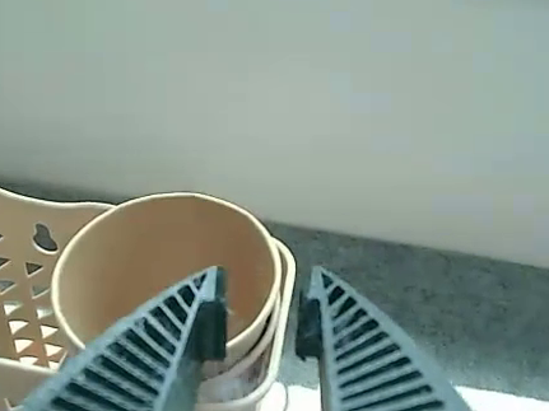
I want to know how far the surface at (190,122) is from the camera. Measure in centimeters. 40.6cm
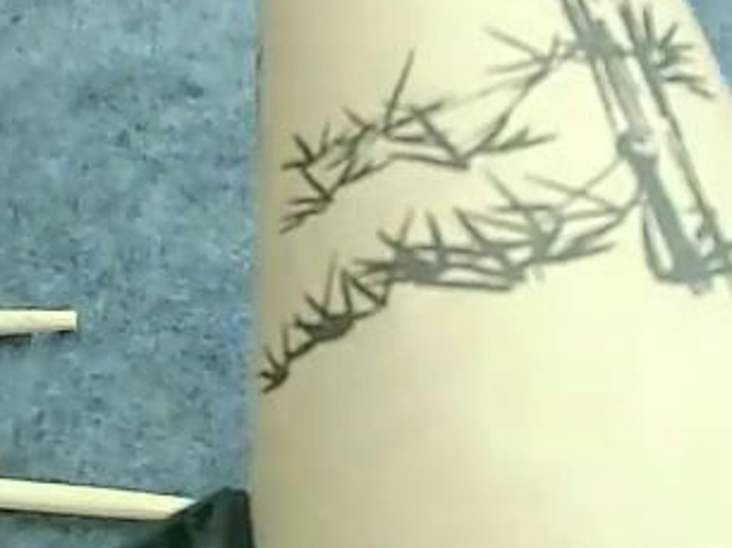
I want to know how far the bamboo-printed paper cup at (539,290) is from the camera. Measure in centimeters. 9.8cm
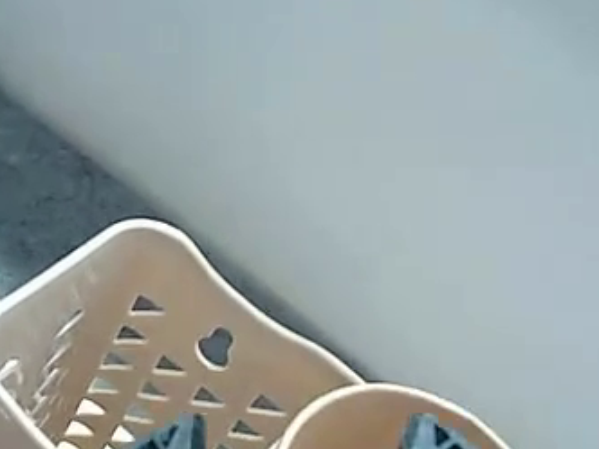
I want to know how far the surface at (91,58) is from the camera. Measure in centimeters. 43.4cm
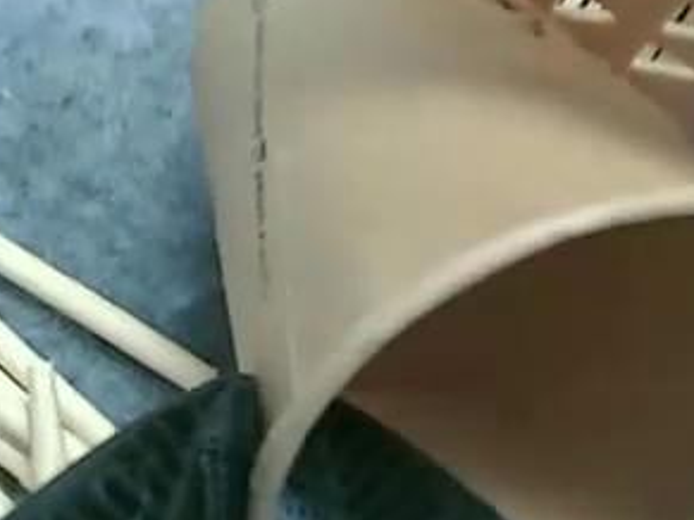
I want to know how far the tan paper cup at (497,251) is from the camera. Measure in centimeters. 10.0cm
